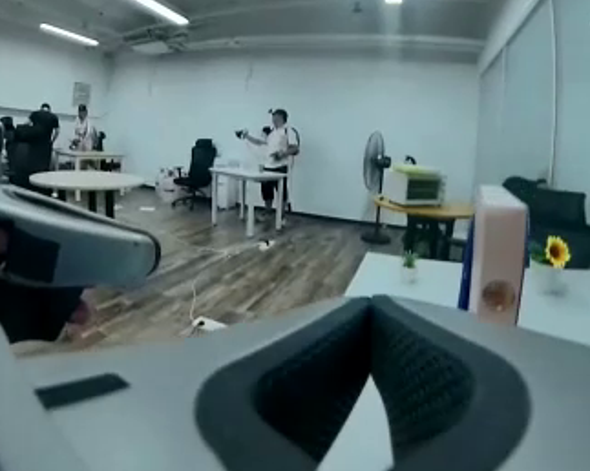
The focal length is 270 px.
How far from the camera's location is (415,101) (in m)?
3.349

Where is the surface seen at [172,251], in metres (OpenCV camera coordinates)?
(-1.277, 0.194, 2.954)

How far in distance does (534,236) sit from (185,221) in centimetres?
398.4

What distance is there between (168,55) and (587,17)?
6.873 metres

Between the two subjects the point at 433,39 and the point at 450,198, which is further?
the point at 450,198

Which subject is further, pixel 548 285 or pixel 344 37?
pixel 344 37

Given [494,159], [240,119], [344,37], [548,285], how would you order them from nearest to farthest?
[548,285] → [494,159] → [344,37] → [240,119]

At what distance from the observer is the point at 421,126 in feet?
11.146

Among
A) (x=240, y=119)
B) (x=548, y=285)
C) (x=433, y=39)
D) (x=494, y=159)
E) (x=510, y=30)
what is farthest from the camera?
(x=240, y=119)

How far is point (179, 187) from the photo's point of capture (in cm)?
493.8

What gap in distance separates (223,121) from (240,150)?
2.199 feet

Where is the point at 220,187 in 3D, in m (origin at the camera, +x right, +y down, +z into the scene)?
(-1.282, -0.777, 4.694)

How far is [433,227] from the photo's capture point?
185.3 cm

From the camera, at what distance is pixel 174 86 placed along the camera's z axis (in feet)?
16.886

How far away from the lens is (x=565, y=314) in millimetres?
509

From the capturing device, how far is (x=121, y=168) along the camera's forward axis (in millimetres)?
5357

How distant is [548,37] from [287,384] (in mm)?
2228

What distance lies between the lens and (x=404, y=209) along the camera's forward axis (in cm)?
195.8

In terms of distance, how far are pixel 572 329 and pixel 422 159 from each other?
351.2 centimetres

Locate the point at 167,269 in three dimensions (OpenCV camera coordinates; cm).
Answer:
(-115.2, 33.2, 255.6)

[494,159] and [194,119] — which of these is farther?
[194,119]

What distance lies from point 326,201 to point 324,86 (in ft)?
6.109

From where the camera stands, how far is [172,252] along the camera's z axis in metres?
2.910
